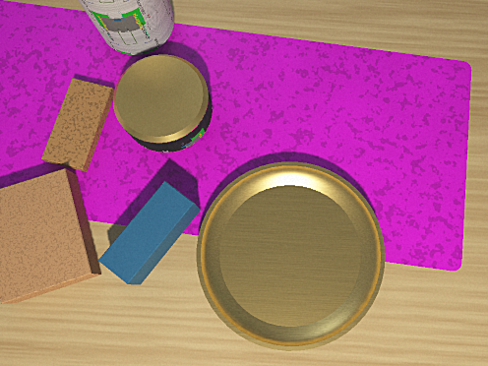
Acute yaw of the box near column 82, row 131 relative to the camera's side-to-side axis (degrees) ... 75
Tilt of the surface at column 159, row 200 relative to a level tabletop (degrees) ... 0
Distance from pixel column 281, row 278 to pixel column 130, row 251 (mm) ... 130
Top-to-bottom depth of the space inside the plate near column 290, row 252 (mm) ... 13
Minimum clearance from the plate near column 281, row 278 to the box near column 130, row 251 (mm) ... 9
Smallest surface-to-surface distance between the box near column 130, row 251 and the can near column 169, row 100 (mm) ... 36
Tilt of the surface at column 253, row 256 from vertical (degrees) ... 90
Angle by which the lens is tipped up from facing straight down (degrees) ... 15
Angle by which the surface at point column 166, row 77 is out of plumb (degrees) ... 90
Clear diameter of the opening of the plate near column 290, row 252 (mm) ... 156
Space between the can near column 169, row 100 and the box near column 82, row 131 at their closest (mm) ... 13
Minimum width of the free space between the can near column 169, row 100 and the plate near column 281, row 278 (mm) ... 55
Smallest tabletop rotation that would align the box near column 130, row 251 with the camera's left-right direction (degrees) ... 52
